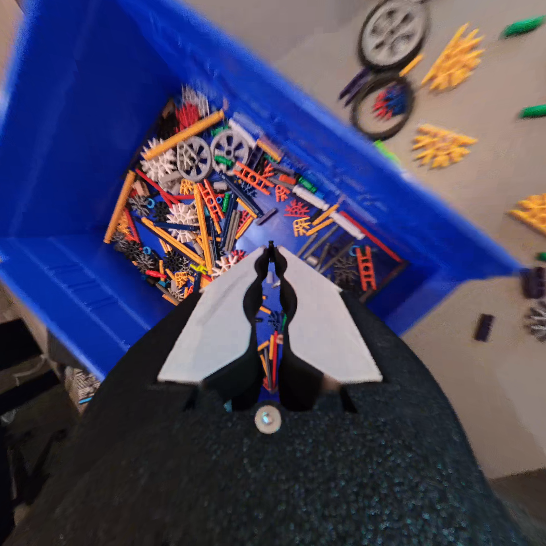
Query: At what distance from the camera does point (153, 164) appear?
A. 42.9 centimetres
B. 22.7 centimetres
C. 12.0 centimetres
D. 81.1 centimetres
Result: B
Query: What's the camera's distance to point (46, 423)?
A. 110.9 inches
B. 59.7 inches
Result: B
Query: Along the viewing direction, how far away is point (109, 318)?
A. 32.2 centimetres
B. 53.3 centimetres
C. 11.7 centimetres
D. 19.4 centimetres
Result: D
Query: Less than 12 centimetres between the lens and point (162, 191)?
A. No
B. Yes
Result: A
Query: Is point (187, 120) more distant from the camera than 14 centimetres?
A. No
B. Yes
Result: B
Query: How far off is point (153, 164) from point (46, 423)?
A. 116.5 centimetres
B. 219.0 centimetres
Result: B
